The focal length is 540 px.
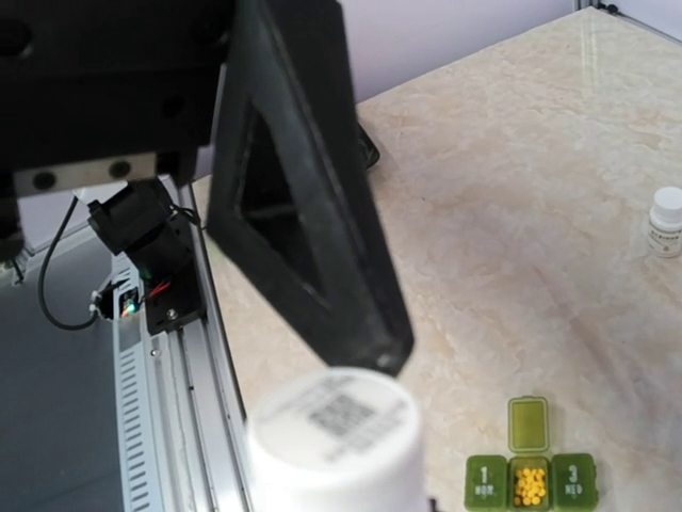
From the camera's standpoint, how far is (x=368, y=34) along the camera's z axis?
0.778m

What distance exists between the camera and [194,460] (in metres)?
0.454

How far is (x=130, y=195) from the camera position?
53.6 centimetres

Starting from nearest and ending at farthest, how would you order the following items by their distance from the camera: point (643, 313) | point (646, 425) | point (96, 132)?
point (96, 132) < point (646, 425) < point (643, 313)

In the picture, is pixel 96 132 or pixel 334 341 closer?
pixel 334 341

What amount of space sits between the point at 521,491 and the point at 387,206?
348 millimetres

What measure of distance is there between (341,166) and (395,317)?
26 millimetres

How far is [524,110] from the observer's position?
0.657 m

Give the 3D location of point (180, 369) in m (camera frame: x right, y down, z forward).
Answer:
(-0.157, 0.115, 0.533)

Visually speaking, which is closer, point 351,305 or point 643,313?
point 351,305

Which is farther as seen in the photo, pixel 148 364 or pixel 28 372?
pixel 28 372

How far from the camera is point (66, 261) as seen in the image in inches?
29.35

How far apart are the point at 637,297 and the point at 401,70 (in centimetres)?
54.3

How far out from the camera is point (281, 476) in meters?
0.065

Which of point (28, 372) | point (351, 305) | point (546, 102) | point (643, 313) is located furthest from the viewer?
point (546, 102)

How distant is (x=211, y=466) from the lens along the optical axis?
0.447 m

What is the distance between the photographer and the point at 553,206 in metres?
0.531

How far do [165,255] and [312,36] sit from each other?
549mm

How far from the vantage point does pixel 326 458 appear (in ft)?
0.219

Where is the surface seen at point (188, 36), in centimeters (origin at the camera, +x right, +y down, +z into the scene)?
(-3.0, -4.5, 10.5)

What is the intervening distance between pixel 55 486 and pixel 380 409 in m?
0.532

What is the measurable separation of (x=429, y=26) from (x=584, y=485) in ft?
2.290

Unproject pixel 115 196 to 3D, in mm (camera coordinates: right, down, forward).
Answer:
(-224, -61, 529)
